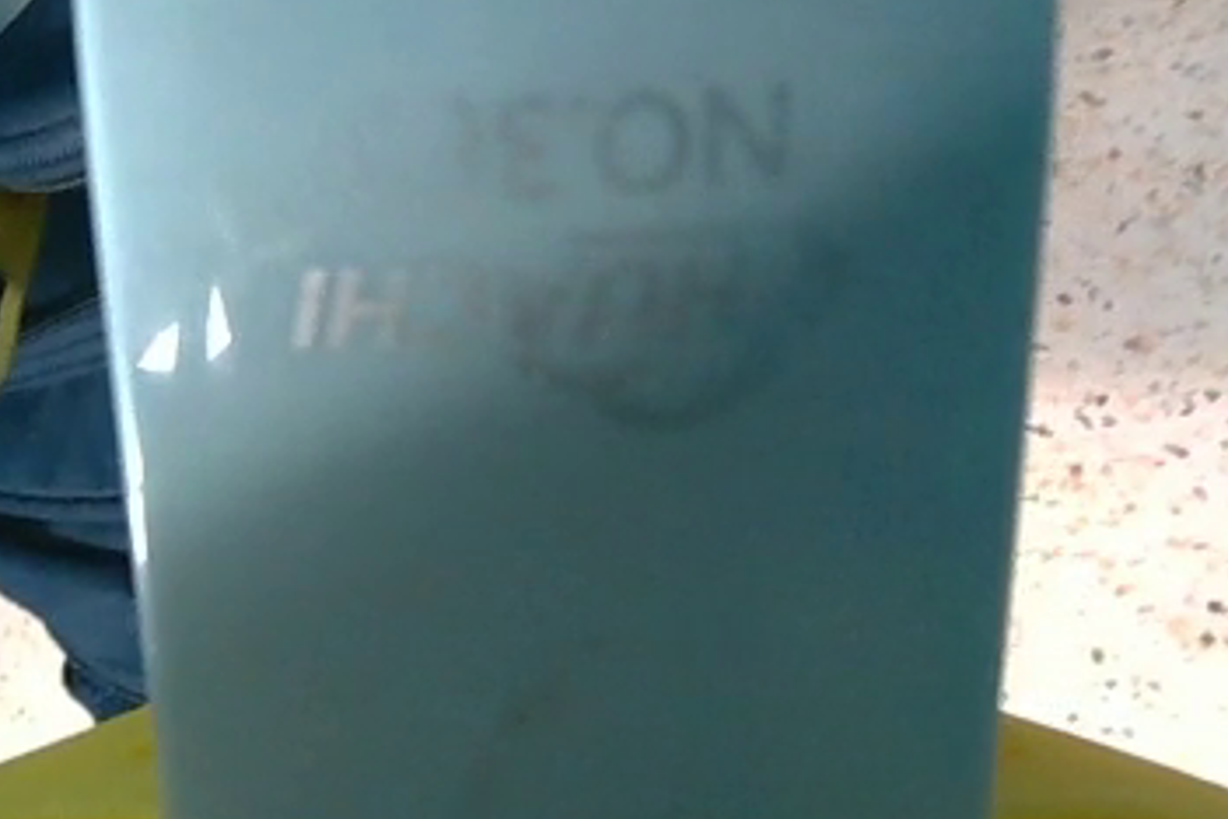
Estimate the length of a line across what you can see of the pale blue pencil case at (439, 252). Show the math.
Real span ≈ 3.6 cm
Opposite edges: (99, 252), (1040, 252)
Span in the image = 1040 - 99 = 941 px
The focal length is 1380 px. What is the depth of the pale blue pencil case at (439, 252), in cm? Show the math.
Depth = focal length * real span / span in the image = 1380 * 3.6 / 941 = 5.3 cm
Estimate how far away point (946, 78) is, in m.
0.052
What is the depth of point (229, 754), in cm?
5.4
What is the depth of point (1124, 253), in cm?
22.2
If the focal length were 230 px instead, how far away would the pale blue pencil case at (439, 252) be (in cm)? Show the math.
Depth = focal length * real span / span in the image = 230 * 3.6 / 941 = 0.9 cm
